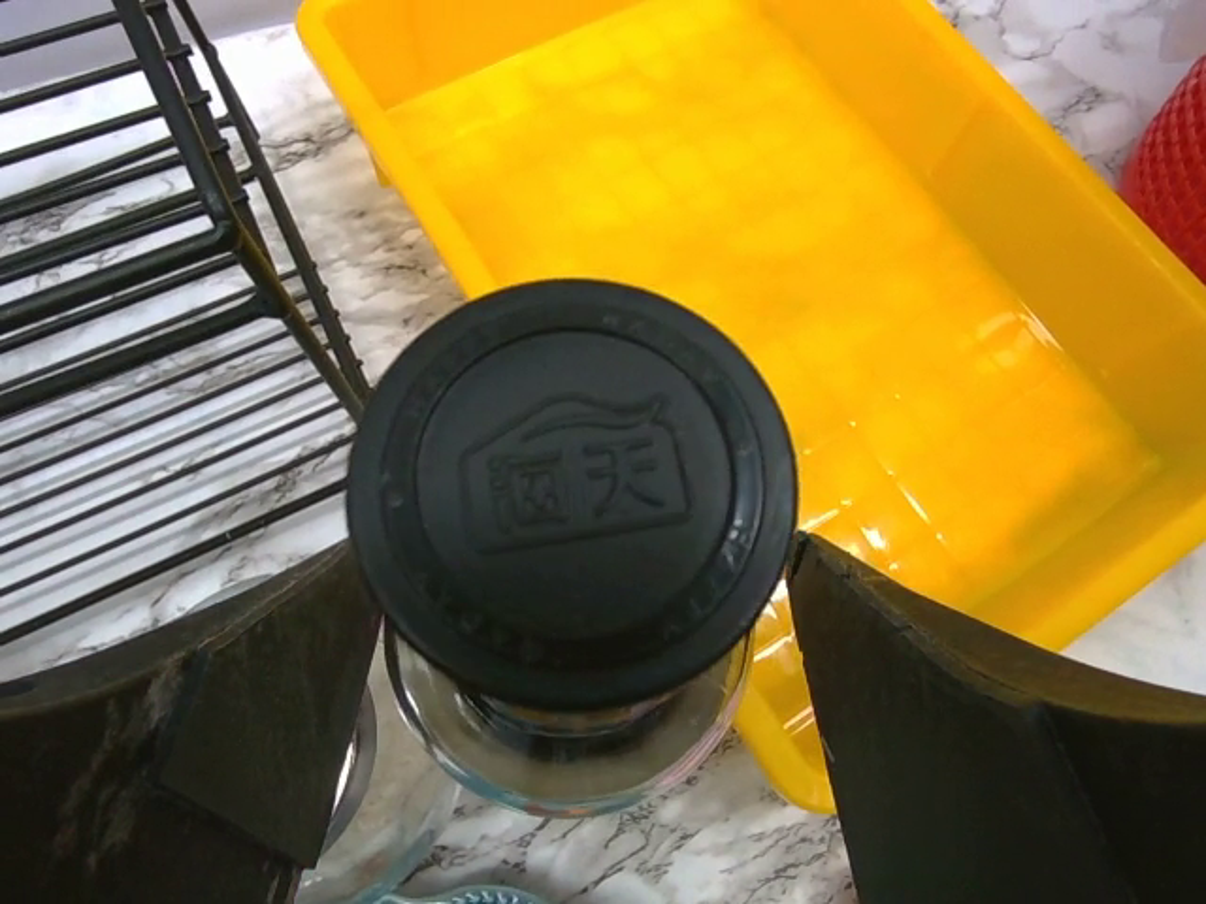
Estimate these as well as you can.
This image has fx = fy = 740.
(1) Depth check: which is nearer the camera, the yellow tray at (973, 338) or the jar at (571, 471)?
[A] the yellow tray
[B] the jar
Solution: B
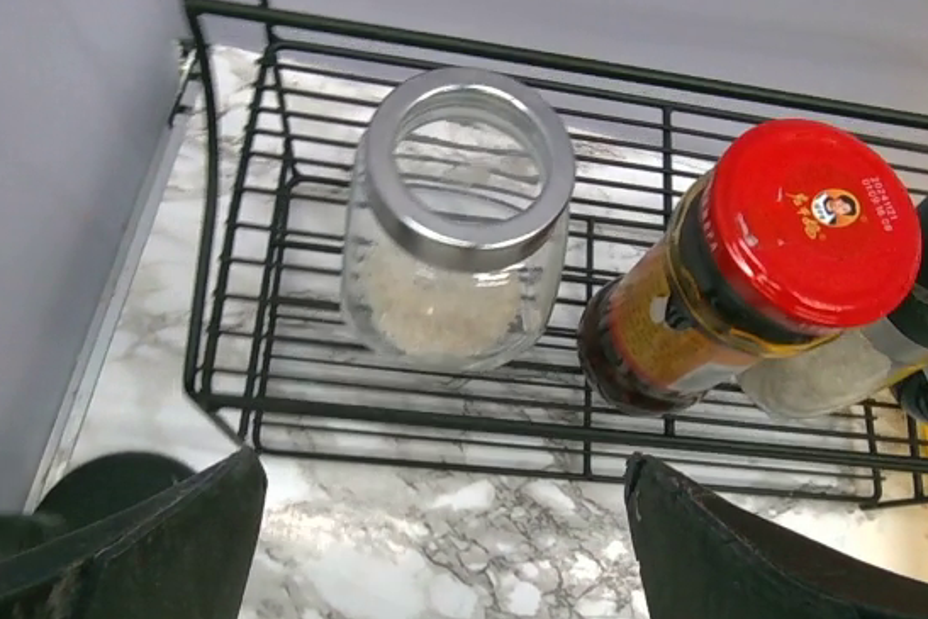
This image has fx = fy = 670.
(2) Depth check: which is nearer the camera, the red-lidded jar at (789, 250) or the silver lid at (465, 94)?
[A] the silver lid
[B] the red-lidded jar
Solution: B
